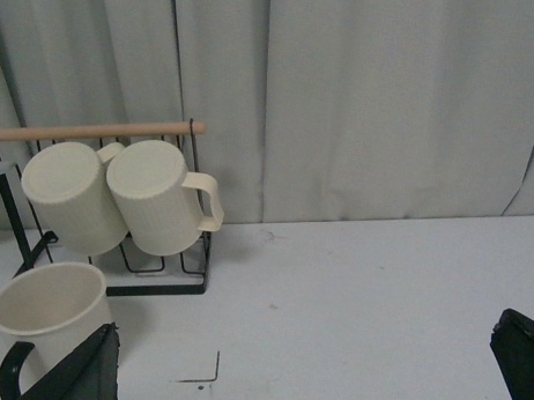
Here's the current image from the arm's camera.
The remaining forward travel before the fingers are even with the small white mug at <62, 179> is 31.3cm.
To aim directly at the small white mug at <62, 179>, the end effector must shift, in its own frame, down.
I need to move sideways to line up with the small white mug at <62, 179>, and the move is 18.3cm to the left.
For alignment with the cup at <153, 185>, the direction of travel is left.
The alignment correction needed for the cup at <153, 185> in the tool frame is 9.8cm to the left and 11.2cm down.
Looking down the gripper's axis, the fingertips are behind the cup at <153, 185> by 30.7cm.
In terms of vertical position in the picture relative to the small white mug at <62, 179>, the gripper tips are further down.
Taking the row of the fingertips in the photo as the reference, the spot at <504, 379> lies below it.
